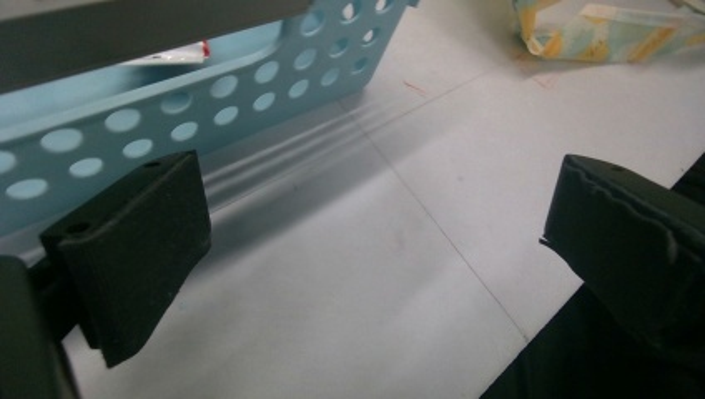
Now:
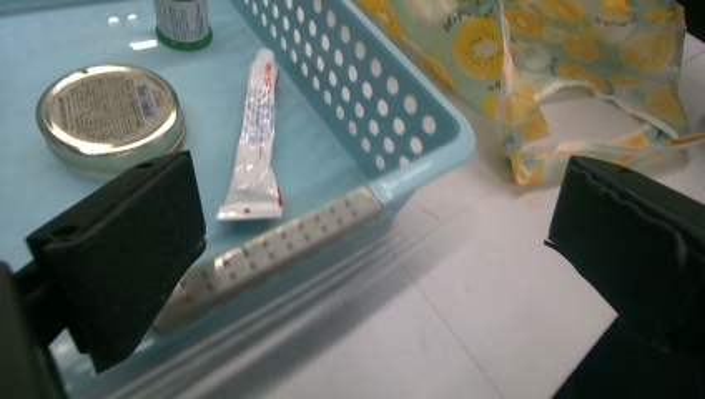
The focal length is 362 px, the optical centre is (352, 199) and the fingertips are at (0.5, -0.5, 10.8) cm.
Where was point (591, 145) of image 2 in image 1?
[623, 14]
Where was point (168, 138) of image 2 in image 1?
out of view
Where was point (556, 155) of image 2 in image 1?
[578, 21]
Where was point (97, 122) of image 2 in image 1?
out of view
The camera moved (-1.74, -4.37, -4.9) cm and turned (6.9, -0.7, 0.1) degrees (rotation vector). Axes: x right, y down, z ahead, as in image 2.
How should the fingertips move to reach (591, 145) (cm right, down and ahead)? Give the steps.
Match in image 1: (623, 14)
Lens distortion: small
Corrected for the turn = (623, 14) rotated by (-6.9, 0.7, -0.1) degrees = (615, 64)
Parallax in y = 64 - 145 = -81 px
Pixels from centre = 64 - 199 = -135 px
Depth = (focal length * move down - pixels from centre * move ahead) / parallax = (362 * (-4.37) - (-135) * (-4.9)) / (-81) = (-1581.94 - 661.5) / (-81) = -2243.44 / (-81) = 27.7 cm
Right of the camera = (x - centre x) * depth / focal length = (591 - 352) * 27.7 / 362 = 18.3 cm
Down from the camera = (y - centre y) * depth / focal length = (145 - 199) * 27.7 / 362 = -4.1 cm
From the fingertips = (right, down, depth) - fingertips = (18.3, -4.1, 27.7) - (0.5, -0.5, 10.8) = (17.8, -3.6, 16.9) cm
Between the fingers? no
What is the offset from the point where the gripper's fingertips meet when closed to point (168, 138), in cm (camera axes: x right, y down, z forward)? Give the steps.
Match in image 1: out of view, so can't triangulate
Estimated depth: about 20.1 cm
Right of the camera = (x - centre x) * depth / focal length = (168 - 352) * 20.1 / 362 = -10.2 cm
Down from the camera = (y - centre y) * depth / focal length = (138 - 199) * 20.1 / 362 = -3.4 cm
From the fingertips = (right, down, depth) - fingertips = (-10.2, -3.4, 20.1) - (0.5, -0.5, 10.8) = (-10.7, -2.9, 9.3) cm
Between the fingers? no
